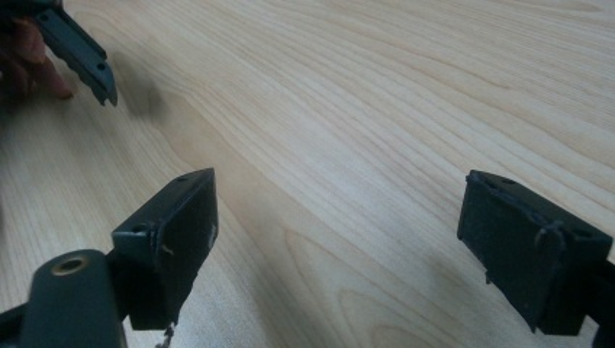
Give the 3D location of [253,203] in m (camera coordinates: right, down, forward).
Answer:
(-0.023, 0.013, 0.133)

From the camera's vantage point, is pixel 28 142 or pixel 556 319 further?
pixel 28 142

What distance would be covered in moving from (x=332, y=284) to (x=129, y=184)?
104 millimetres

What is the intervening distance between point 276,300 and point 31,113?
190mm

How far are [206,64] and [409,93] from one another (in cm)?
12.3

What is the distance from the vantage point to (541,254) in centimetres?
6.3

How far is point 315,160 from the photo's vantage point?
14.3cm

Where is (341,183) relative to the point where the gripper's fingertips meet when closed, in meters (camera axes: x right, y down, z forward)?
(0.006, -0.002, 0.022)

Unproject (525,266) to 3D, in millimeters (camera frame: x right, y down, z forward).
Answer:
(47, 20, 68)

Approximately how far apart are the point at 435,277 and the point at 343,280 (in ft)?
0.104

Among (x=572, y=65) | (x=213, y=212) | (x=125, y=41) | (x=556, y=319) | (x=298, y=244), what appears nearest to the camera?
(x=556, y=319)

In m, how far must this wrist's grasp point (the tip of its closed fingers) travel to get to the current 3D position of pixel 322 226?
0.018

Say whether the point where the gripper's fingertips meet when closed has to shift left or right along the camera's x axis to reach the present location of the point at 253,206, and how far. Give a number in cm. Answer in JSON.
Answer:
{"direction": "left", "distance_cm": 3.1}

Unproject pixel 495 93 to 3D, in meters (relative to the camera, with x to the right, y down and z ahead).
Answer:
(0.093, -0.040, 0.154)

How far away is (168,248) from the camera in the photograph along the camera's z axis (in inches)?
2.59

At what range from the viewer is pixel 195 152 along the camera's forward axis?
15.4 cm

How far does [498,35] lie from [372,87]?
0.085 meters

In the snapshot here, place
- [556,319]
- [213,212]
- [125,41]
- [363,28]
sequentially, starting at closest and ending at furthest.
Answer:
[556,319]
[213,212]
[363,28]
[125,41]

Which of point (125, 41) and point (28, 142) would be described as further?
point (125, 41)

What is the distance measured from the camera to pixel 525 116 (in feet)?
0.471

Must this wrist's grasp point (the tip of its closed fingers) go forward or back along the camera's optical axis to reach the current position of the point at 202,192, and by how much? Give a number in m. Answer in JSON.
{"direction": "back", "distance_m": 0.029}

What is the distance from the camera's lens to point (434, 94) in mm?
159

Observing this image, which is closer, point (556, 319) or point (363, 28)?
point (556, 319)

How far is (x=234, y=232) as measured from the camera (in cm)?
12.6

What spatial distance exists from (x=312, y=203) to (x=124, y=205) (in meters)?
0.085

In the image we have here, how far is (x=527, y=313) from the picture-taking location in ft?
0.222

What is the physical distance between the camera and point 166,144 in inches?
6.27
